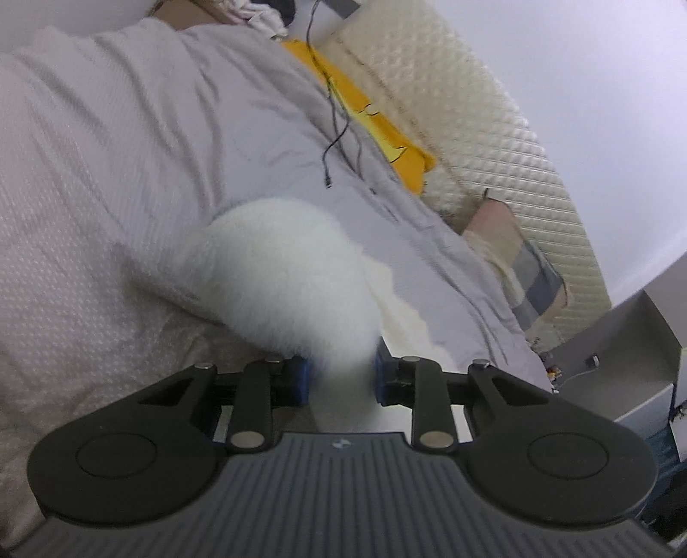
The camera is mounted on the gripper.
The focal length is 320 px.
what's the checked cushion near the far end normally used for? it's normally used for resting your head or back on.
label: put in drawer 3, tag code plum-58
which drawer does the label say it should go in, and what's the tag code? it should go in drawer 3, and the tag code is plum-58.
Report the depth difference of point (406, 34) with respect to point (79, 347). Point (406, 34) sits 0.766 m further back.
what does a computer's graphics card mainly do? renders images for the display
Estimate the camera's range to point (552, 219). It's 1.143 m away.
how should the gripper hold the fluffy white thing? gently, without pulling the fluff
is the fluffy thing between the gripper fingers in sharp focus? no, it looks soft and a bit blurry
Tell me which of point (220, 108) and point (461, 134) sits nearer to the lens. Point (220, 108), it seems.
Need the farther of point (417, 145) and the bed at pixel (86, 215) from the camera. Point (417, 145) is further away.
